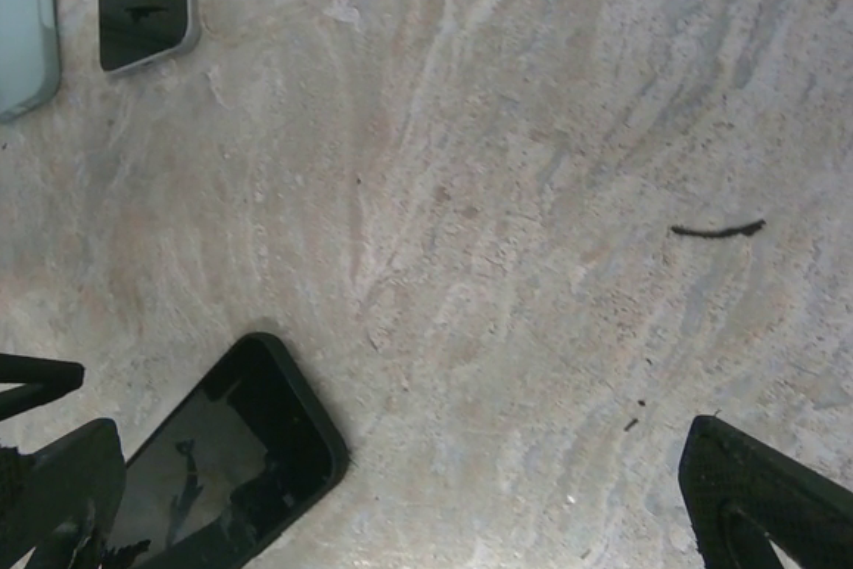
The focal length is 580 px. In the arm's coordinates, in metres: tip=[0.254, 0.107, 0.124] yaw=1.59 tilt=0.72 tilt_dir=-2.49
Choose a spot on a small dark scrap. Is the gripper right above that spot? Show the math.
Small dark scrap: pixel (715, 233)
Where the gripper would land: (560, 370)
Error right in the picture ≈ 0.049 m
Error up in the picture ≈ 0.044 m
Picture right, in the arm's axes = (cos(yaw), sin(yaw)) = (cos(1.59), sin(1.59)) = (-0.019, 1.000)
Picture up, in the arm's axes = (-sin(yaw), cos(yaw)) = (-1.000, -0.019)
Move = error right × picture right + error up × picture up = 0.049 × (-0.019, 1.000) + 0.044 × (-1.000, -0.019) = (-0.045, 0.048) m
Goal = tip + move = (0.254, 0.107) + (-0.045, 0.048) = (0.209, 0.155) m
Distance to move = √((-0.045)² + 0.048²) = 0.066 m
Lined up (within 0.02 m)? 0.066 ≥ 0.02, so no
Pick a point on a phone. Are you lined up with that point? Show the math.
Phone: pixel (217, 473)
Where the gripper would land: (560, 370)
Error right in the picture ≈ -0.147 m
Error up in the picture ≈ -0.051 m
Picture right, in the arm's axes = (cos(yaw), sin(yaw)) = (cos(1.59), sin(1.59)) = (-0.019, 1.000)
Picture up, in the arm's axes = (-sin(yaw), cos(yaw)) = (-1.000, -0.019)
Move = error right × picture right + error up × picture up = -0.147 × (-0.019, 1.000) + (-0.051) × (-1.000, -0.019) = (0.054, -0.146) m
Goal = tip + move = (0.254, 0.107) + (0.054, -0.146) = (0.308, -0.039) m
Distance to move = √(0.054² + (-0.146)²) = 0.156 m
Lined up (within 0.02 m)? 0.156 ≥ 0.02, so no
